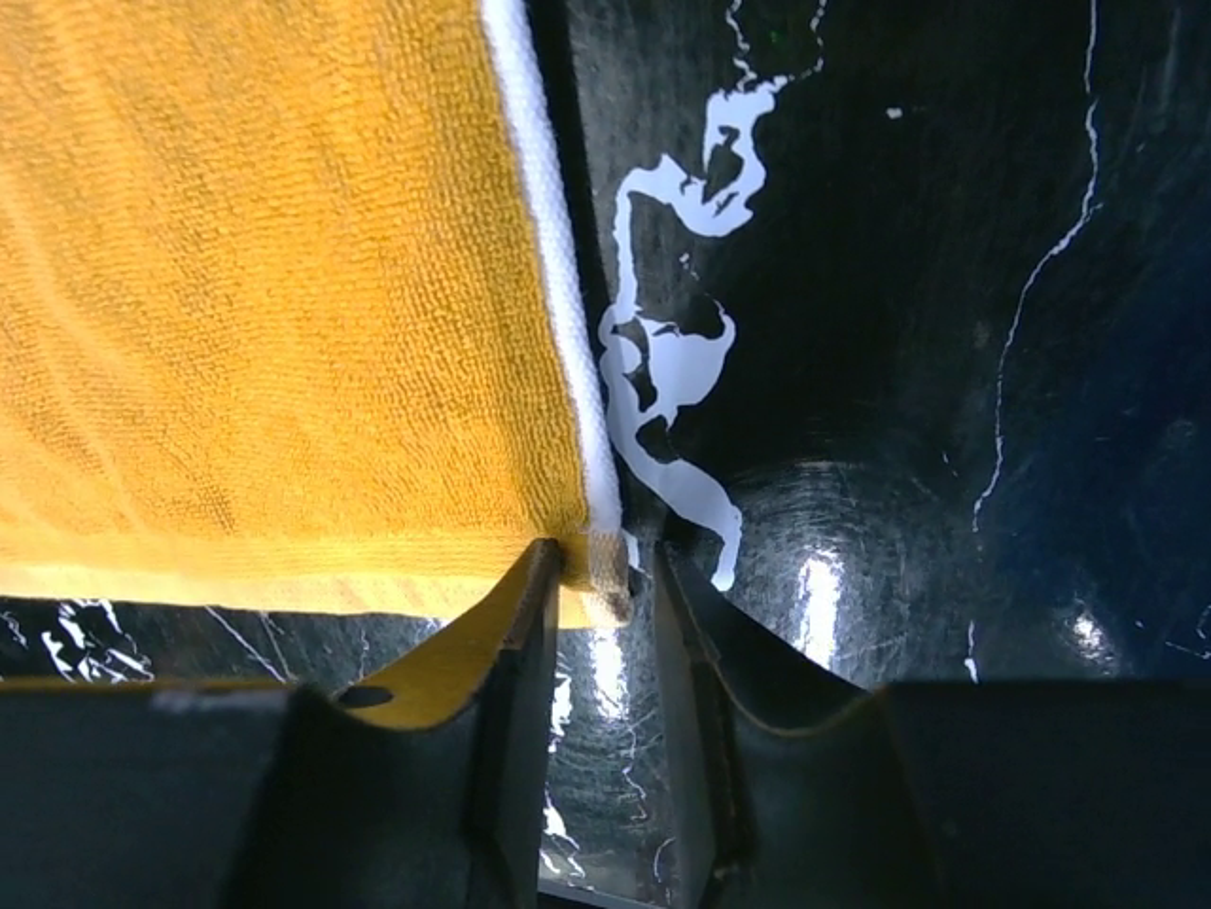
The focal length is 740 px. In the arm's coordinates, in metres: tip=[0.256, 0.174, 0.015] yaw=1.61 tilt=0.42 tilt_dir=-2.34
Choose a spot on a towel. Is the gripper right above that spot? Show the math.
Towel: at (299, 379)
Spot straight below the gripper: (604, 559)
Error right in the picture ≈ -0.061 m
Error up in the picture ≈ 0.032 m
Picture right, in the arm's axes = (cos(yaw), sin(yaw)) = (cos(1.61), sin(1.61)) = (-0.039, 0.999)
Picture up, in the arm's axes = (-sin(yaw), cos(yaw)) = (-0.999, -0.039)
Move = error right * picture right + error up * picture up = -0.061 * (-0.039, 0.999) + 0.032 * (-0.999, -0.039) = (-0.030, -0.062) m
Target = tip + move = (0.256, 0.174) + (-0.030, -0.062) = (0.226, 0.112) m
Length of the move = sqrt((-0.030)^2 + (-0.062)^2) = 0.069 m
Lined up (within 0.02 m)? 0.069 >= 0.02, so no
